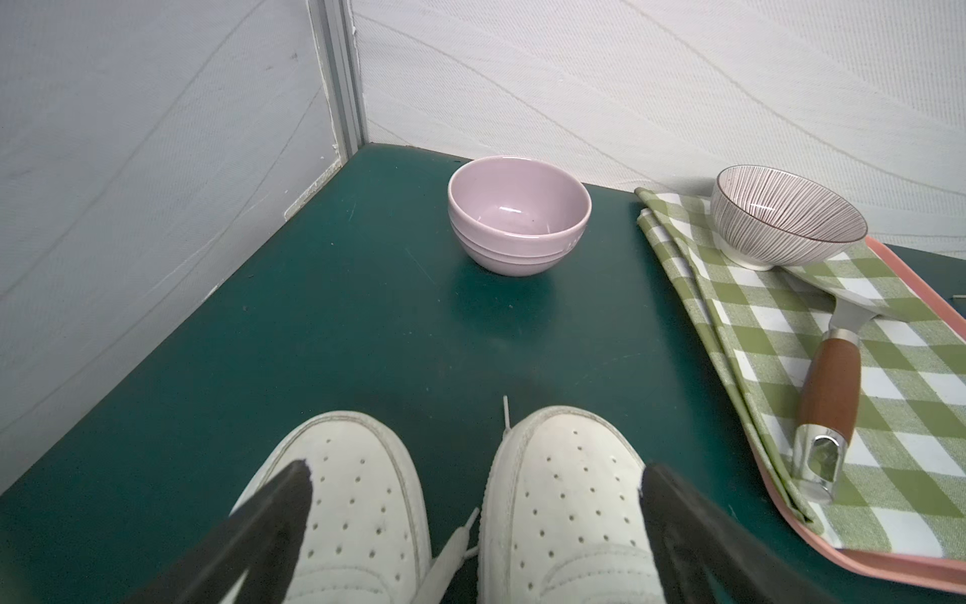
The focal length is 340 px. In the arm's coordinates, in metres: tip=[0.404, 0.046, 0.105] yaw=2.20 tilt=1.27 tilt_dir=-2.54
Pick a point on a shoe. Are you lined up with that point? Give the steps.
Shoe: pixel (364, 556)
Where the gripper would land if lowered vertically: (468, 557)
Offset right in the picture ≈ -0.040 m
Offset up in the picture ≈ -0.006 m
Picture right, in the arm's axes = (cos(yaw), sin(yaw)) = (cos(2.20), sin(2.20)) = (-0.589, 0.808)
Picture up, in the arm's axes = (-sin(yaw), cos(yaw)) = (-0.808, -0.589)
Move = offset right * picture right + offset up * picture up = -0.040 * (-0.589, 0.808) + (-0.006) * (-0.808, -0.589) = (0.028, -0.029) m
New position = tip + move = (0.404, 0.046) + (0.028, -0.029) = (0.432, 0.017) m
Length of the move = sqrt(0.028^2 + (-0.029)^2) = 0.040 m
Lined up (within 0.02 m)? 0.040 >= 0.02, so no
